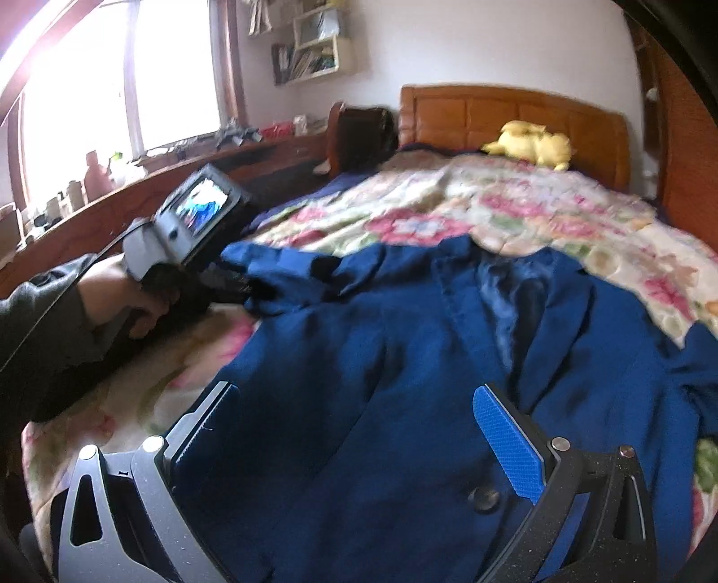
Question: The wooden desk at <135, 197> is it farther from camera than the wooden headboard at <494, 112>?
A: Yes
B: No
Answer: B

Question: the chair at <359, 135> vs the spot at <262, 185>, which is further away
A: the spot at <262, 185>
B: the chair at <359, 135>
Answer: A

Question: Need depth of the yellow plush toy at <534, 146> from the camera.
A: 10.0 in
B: 37.3 in
C: 5.2 in
D: 19.3 in
Answer: B

Question: I want to know how far the spot at <291, 119> is from the camera.
A: 66.3 in
B: 97.3 in
Answer: A

Question: What is the depth value of the spot at <439, 162>?
A: 22.1 in
B: 46.9 in
Answer: B

Question: depth of the spot at <409, 172>
A: 64.7 in
B: 94.3 in
C: 44.3 in
D: 137.5 in
Answer: C

Question: Of the spot at <229, 97> and the spot at <164, 130>, which has the smaller depth?
A: the spot at <229, 97>
B: the spot at <164, 130>
Answer: B

Question: Work out how far the spot at <559, 130> is from the camera's viewpoint.
A: 22.2 in
B: 66.9 in
C: 116.0 in
D: 38.6 in
Answer: D

